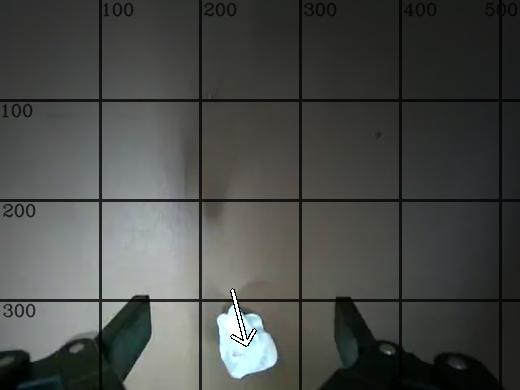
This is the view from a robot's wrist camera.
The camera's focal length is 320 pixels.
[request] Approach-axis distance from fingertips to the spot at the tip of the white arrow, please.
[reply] Roughly 4.5cm.
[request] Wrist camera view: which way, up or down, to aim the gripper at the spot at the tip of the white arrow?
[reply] Head down to aim at the spot at the tip of the white arrow.
